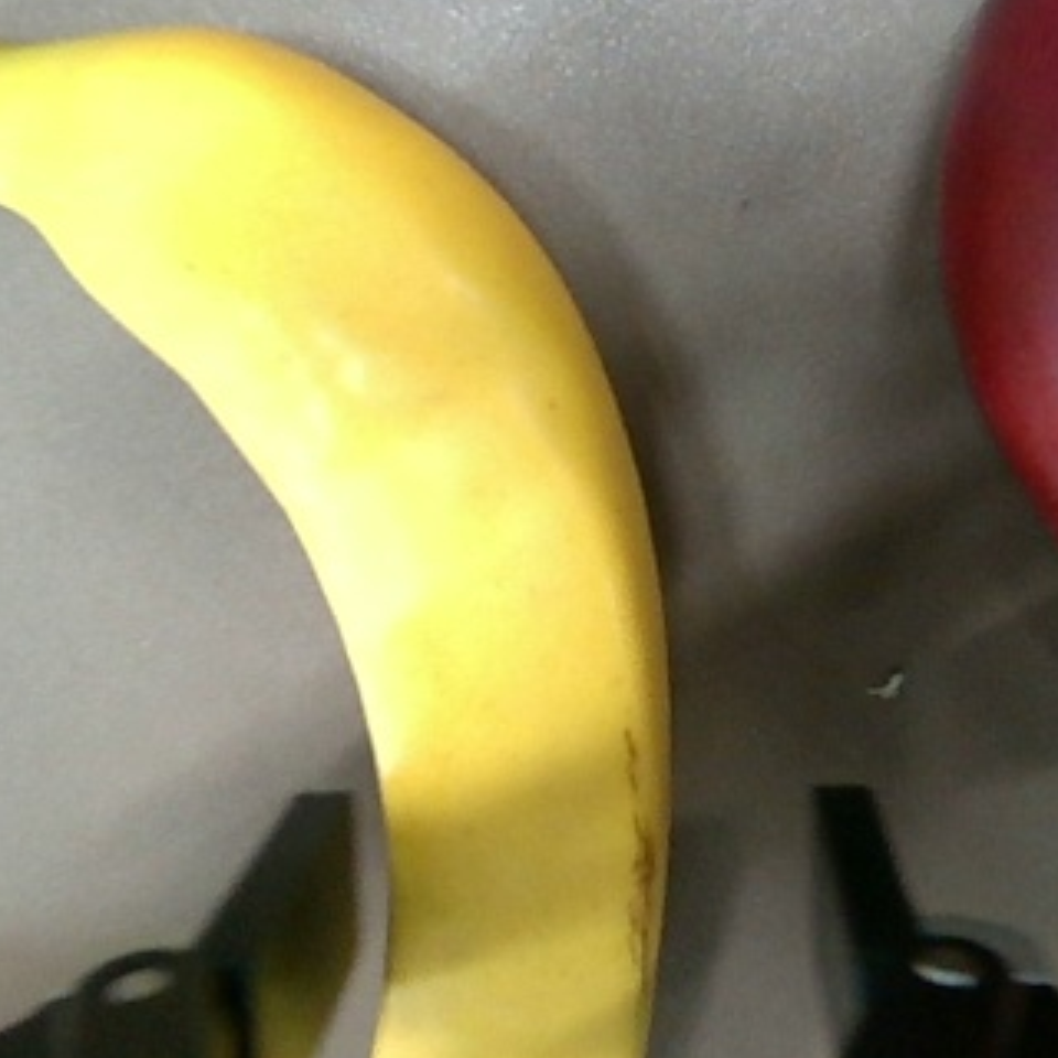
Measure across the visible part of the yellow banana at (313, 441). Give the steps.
True size ≈ 12.8 cm
Opposite edges: (95, 38), (644, 1052)
Apparent size = √((644 - 95)² + (1052 - 38)²) = 1153 px
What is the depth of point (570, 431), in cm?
13.1
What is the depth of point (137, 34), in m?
0.139
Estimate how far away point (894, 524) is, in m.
0.162
